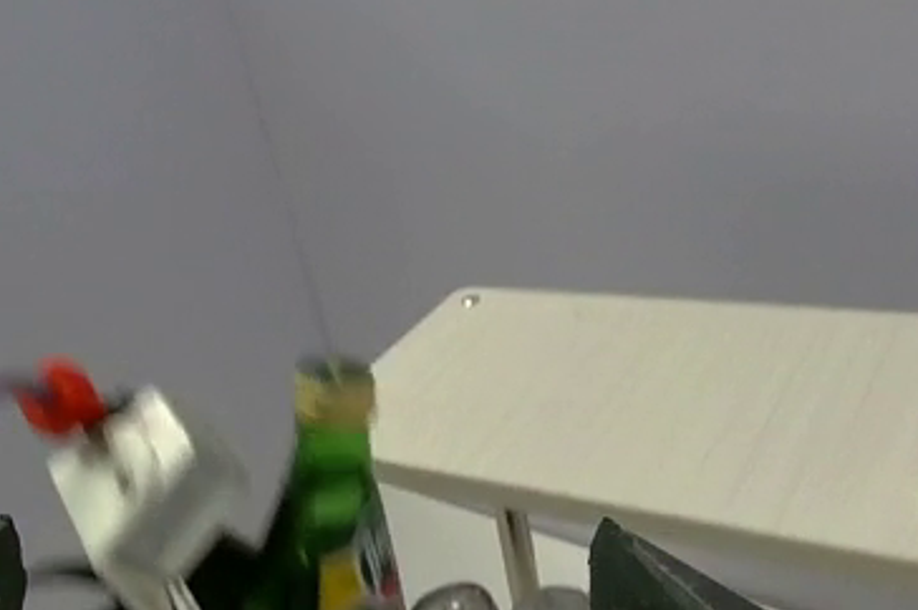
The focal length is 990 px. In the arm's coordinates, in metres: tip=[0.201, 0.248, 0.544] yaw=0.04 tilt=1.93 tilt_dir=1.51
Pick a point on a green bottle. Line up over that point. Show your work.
Green bottle: at (334, 596)
Going straight down, the gripper lands: below the picture
Error right in the picture ≈ -0.030 m
Error up in the picture ≈ 0.152 m
Picture right, in the arm's axes = (cos(yaw), sin(yaw)) = (cos(0.04), sin(0.04)) = (0.999, 0.040)
Picture up, in the arm's axes = (-sin(yaw), cos(yaw)) = (-0.040, 0.999)
Move = error right × picture right + error up × picture up = -0.030 × (0.999, 0.040) + 0.152 × (-0.040, 0.999) = (-0.036, 0.151) m
Target = tip + move = (0.201, 0.248) + (-0.036, 0.151) = (0.165, 0.399) m
Length of the move = √((-0.036)² + 0.151²) = 0.155 m
Lined up to begin with (within 0.02 m)? 0.155 ≥ 0.02, so no
